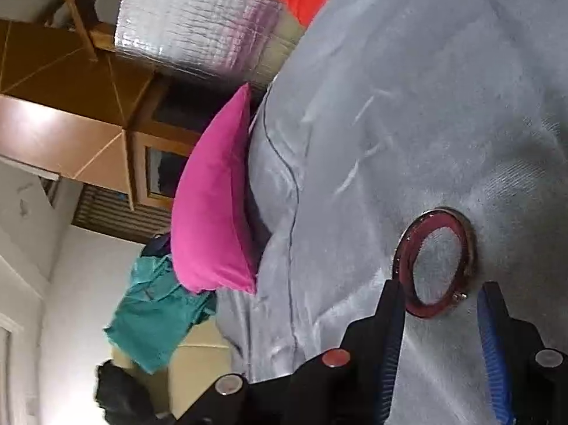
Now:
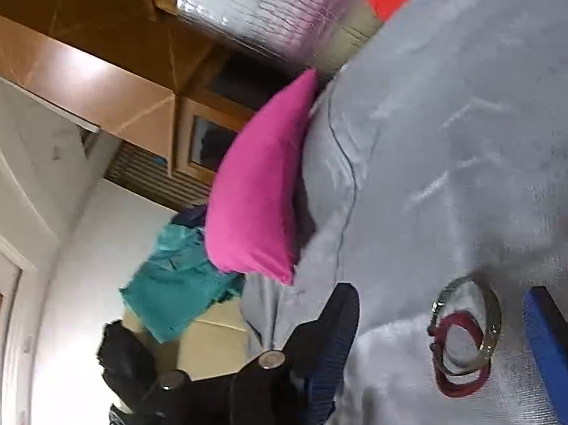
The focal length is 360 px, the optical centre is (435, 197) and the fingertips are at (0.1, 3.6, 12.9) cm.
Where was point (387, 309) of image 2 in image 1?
[325, 296]
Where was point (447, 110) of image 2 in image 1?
[357, 105]
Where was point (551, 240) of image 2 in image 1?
[434, 208]
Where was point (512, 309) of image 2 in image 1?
[412, 273]
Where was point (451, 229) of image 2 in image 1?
[364, 213]
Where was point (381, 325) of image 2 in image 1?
[325, 311]
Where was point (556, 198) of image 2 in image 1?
[435, 170]
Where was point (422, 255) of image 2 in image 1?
[345, 241]
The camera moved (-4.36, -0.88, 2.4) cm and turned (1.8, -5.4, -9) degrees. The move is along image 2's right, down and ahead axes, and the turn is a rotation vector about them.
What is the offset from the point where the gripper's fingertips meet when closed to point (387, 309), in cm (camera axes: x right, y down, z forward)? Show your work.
Same point in image 1: (325, 296)
Lens distortion: too large to triangulate
Estimated depth ≈ 30.8 cm
Right of the camera ≈ -4.3 cm
Down from the camera ≈ 10.0 cm
Offset = (right, down, depth) − fingertips = (-4.3, 10.0, 30.8) − (0.1, 3.6, 12.9) = (-4.4, 6.4, 17.9) cm
Between the fingers? no
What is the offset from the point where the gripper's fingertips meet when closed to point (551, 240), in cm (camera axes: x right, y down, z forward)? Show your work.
Same point in image 1: (434, 208)
Lens distortion: small
Corrected for the turn = (434, 208) rotated by (-1.8, 5.4, 9) degrees = (465, 222)
Disparity in x = 465 − 551 = -86 px
Pixels from centre = 465 − 435 = 30 px
Depth = (focal length × move right − pixels from centre × move ahead) / disparity = (360 × (-4.36) − 30 × 2.4) / (-86) = (-1569.6 − 72) / (-86) = -1641.6 / (-86) = 19.1 cm
Right of the camera ≈ 6.4 cm
Down from the camera ≈ 2.4 cm
Offset = (right, down, depth) − fingertips = (6.4, 2.4, 19.1) − (0.1, 3.6, 12.9) = (6.3, -1.2, 6.2) cm
Between the fingers? no
